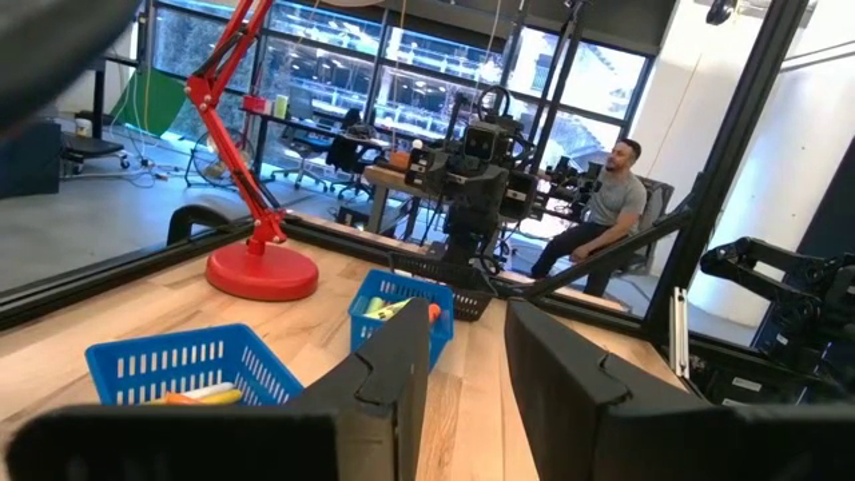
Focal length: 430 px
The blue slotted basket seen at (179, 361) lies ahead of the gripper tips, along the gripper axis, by 18.7 centimeters.
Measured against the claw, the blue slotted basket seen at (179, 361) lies left.
